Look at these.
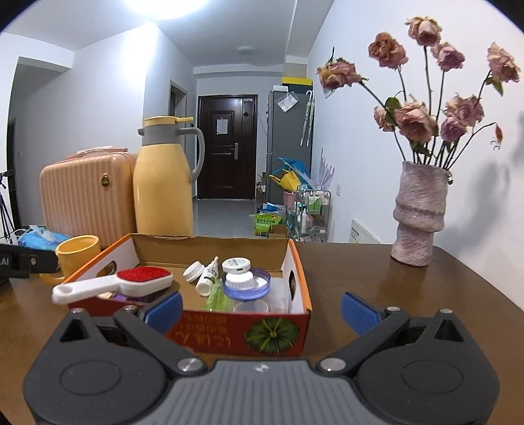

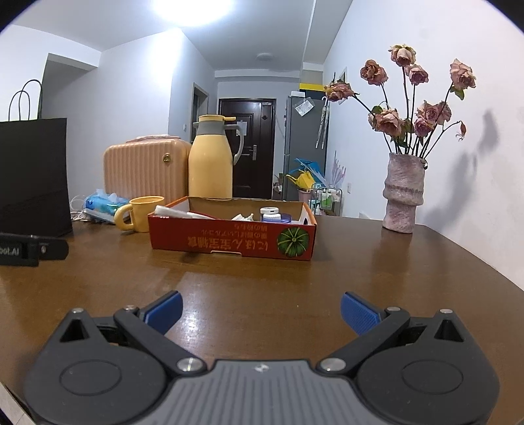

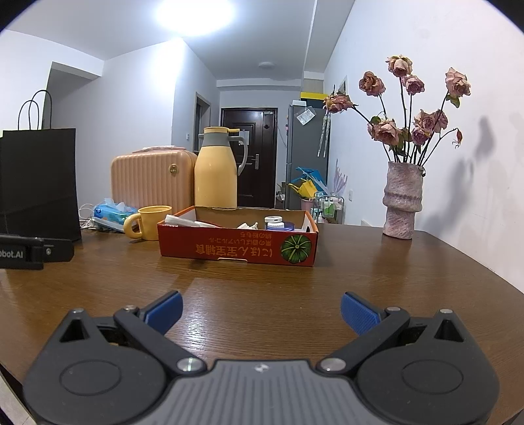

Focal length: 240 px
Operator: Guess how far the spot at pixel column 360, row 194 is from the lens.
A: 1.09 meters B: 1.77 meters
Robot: B
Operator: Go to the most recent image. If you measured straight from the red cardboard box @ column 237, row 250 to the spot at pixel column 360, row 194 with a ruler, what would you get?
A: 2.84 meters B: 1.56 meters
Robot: B
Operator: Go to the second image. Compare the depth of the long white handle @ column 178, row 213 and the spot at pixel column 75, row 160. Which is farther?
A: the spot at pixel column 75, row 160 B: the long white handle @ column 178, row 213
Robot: A
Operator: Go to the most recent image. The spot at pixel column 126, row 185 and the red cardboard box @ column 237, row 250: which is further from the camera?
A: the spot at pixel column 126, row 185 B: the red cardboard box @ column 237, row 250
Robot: A
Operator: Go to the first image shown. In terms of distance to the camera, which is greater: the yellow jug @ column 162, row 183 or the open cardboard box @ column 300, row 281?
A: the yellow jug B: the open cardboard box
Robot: A
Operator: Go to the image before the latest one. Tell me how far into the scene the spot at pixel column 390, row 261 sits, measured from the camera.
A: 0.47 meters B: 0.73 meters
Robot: A
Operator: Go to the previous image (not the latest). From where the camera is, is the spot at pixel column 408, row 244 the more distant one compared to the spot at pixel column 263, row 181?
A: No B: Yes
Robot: A
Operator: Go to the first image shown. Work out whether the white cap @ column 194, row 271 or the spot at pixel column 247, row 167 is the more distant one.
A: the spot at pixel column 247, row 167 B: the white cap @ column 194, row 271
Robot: A
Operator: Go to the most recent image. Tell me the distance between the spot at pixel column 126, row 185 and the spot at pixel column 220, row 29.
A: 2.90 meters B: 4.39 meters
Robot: A
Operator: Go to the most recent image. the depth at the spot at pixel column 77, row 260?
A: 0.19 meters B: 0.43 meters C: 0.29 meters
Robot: B
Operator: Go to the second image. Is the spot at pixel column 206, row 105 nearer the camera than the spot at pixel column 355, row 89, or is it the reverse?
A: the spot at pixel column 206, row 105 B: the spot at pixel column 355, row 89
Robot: B
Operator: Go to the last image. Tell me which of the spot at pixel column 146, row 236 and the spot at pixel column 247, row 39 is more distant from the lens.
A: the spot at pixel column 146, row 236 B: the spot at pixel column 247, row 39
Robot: B
